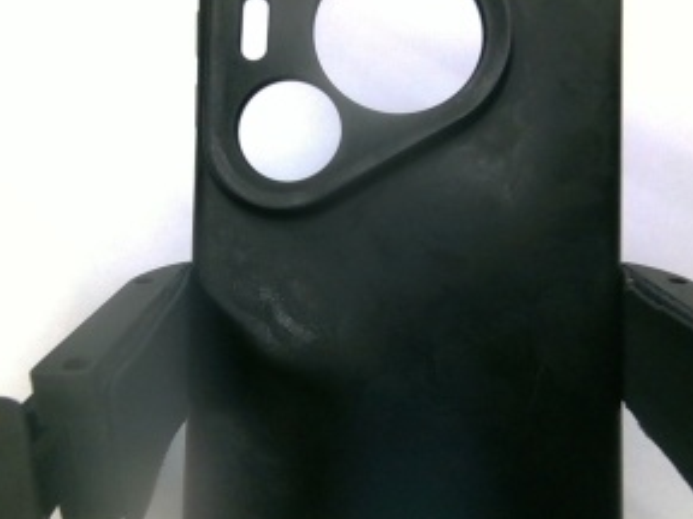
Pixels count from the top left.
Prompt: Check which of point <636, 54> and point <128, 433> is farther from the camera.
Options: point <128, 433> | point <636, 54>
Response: point <636, 54>

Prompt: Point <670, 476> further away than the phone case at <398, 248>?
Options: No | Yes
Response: Yes

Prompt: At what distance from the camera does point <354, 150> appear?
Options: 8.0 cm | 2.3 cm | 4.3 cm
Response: 8.0 cm

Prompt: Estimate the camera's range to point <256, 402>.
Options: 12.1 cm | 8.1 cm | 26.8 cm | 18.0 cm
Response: 8.1 cm

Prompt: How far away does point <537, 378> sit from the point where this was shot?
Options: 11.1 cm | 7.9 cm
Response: 7.9 cm

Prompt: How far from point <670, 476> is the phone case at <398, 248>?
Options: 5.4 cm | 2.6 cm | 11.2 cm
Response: 11.2 cm

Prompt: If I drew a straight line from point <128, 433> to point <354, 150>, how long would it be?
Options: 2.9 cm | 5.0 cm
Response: 5.0 cm

